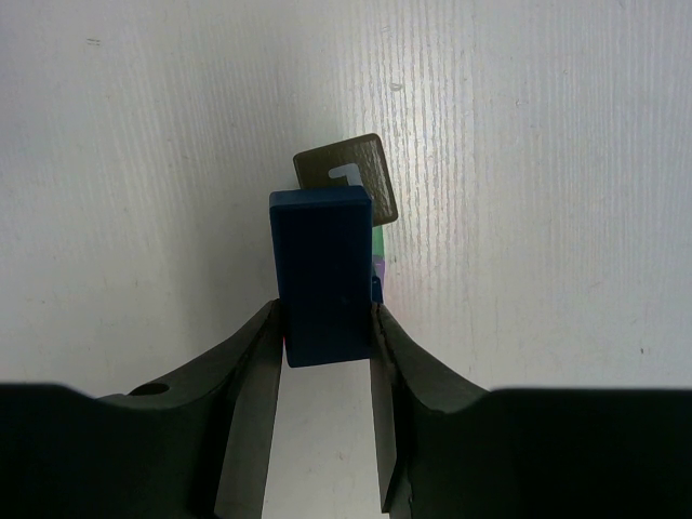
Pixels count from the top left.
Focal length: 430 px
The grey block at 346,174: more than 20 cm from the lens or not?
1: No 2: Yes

1

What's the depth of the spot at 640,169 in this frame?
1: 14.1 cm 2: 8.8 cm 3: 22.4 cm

3

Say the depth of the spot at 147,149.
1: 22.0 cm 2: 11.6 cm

1

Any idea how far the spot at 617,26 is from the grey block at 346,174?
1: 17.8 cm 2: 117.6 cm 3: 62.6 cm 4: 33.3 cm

1

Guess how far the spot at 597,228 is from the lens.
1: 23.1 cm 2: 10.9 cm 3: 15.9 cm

1

